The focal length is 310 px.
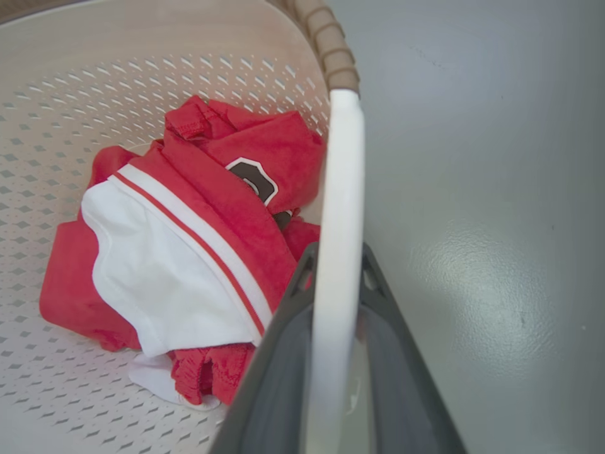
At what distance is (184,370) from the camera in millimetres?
188

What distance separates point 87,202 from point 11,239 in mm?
90

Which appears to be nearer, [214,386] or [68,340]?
[214,386]

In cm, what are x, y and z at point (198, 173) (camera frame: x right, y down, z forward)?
(-6.1, -3.2, 18.8)

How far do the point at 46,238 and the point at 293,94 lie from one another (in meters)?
0.224

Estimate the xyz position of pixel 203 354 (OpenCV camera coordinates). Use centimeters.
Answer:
(-5.7, 7.4, 18.3)

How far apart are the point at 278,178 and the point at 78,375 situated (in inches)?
7.64

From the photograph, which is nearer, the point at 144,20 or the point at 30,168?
the point at 144,20

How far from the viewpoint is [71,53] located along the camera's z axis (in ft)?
0.567

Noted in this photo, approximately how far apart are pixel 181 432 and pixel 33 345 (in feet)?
0.431

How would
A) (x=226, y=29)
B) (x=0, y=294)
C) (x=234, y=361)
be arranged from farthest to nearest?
(x=0, y=294) → (x=234, y=361) → (x=226, y=29)

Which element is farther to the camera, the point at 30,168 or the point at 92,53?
the point at 30,168

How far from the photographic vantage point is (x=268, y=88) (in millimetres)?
172

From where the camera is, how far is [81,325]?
0.221 metres

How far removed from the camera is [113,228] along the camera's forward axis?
19.4 centimetres

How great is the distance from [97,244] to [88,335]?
0.070 m

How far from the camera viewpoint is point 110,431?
0.185 meters

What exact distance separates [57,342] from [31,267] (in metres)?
0.061

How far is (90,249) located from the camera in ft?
0.709

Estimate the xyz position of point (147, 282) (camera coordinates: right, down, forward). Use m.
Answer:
(-0.089, 0.032, 0.183)

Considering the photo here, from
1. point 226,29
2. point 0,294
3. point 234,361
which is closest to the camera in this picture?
point 226,29

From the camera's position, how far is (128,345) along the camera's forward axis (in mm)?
231

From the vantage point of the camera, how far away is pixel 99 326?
22.0 centimetres
